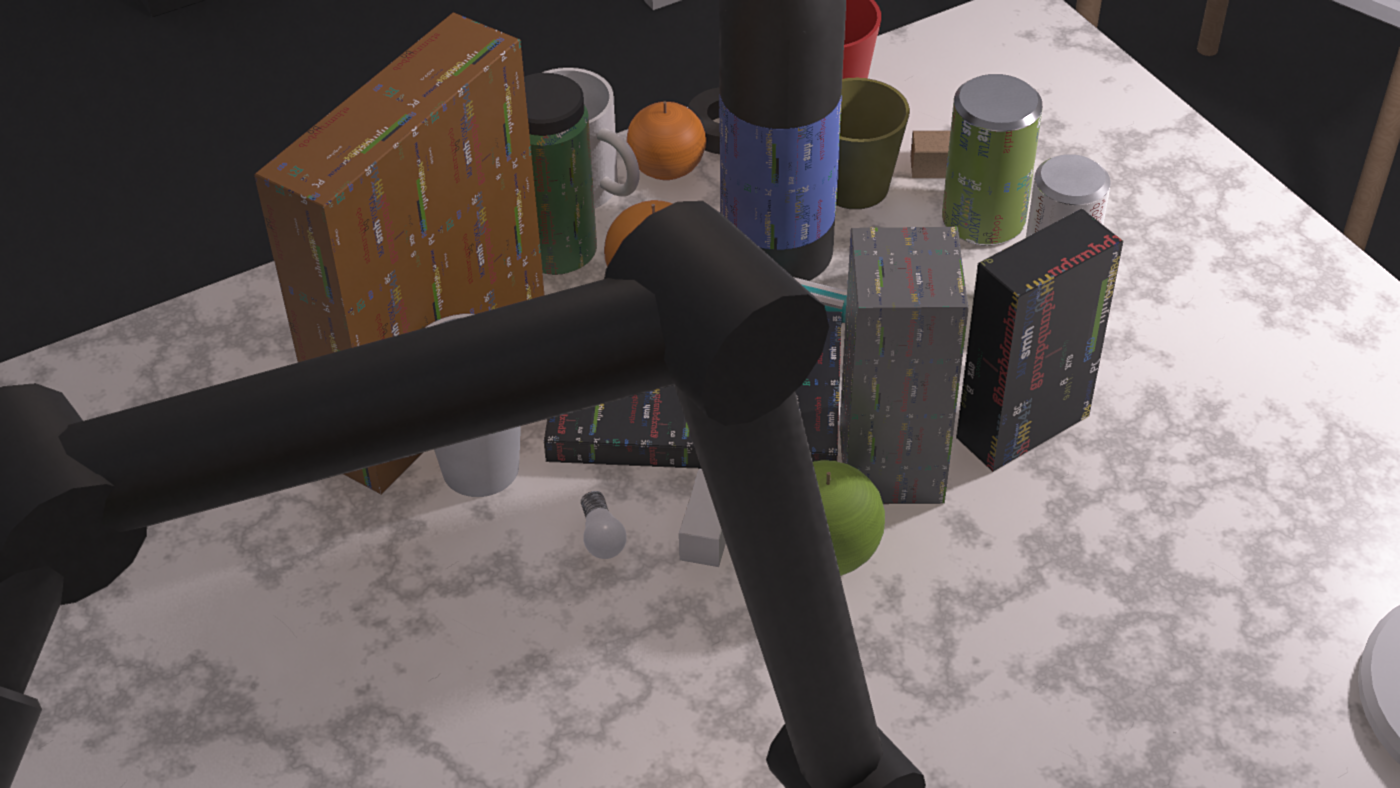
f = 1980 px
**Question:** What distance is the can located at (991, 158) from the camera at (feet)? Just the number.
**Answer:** 4.8

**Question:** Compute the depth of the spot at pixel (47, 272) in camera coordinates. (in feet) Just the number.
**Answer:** 8.1

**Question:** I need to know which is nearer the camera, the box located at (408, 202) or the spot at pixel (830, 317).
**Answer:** box located at (408, 202)

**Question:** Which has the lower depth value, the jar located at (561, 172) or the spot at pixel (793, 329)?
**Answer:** spot at pixel (793, 329)

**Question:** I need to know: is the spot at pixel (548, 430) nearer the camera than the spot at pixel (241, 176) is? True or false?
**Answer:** true

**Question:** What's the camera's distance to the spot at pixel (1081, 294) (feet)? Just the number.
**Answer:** 4.3

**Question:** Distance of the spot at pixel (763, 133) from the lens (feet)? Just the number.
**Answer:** 4.6

